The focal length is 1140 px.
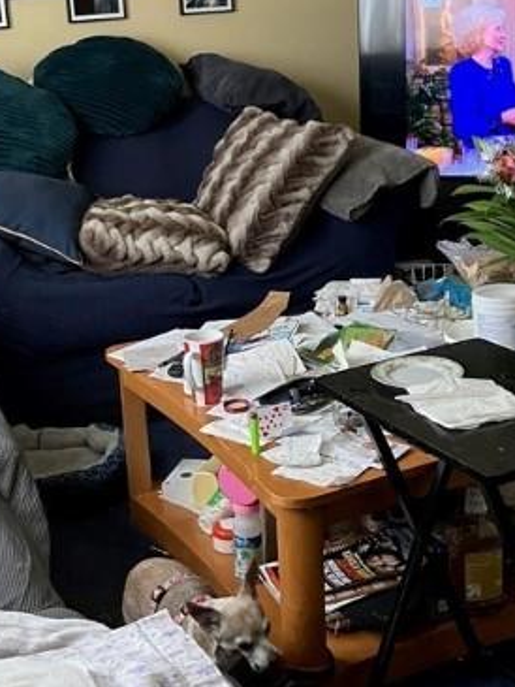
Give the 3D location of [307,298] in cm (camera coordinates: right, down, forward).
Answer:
(15, -13, 336)

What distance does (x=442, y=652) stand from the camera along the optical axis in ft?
7.17

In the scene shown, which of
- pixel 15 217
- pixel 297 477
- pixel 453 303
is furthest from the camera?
pixel 15 217

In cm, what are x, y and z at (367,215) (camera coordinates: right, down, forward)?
(33, -39, 342)

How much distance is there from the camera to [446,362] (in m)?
2.01

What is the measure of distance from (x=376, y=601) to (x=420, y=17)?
8.03 ft

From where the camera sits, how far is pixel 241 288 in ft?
10.7

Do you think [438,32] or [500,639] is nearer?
[500,639]

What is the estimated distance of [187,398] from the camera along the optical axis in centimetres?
235

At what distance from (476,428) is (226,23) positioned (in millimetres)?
2734

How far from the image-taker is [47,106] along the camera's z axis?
3626mm

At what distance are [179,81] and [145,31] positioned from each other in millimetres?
285

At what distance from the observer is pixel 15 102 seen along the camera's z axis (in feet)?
11.8

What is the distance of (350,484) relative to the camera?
1.96 m

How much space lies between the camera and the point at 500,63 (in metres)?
3.90

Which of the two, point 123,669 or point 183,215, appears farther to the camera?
point 183,215

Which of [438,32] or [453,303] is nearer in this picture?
[453,303]

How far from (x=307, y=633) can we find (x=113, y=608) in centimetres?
60

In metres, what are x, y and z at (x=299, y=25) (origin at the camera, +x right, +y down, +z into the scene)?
(0.16, -1.19, 4.25)

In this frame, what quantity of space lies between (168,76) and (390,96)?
0.81 metres

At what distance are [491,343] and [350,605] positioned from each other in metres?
0.56

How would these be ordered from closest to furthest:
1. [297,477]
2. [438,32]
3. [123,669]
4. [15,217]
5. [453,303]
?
[123,669] < [297,477] < [453,303] < [15,217] < [438,32]

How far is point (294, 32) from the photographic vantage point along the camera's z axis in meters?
4.24
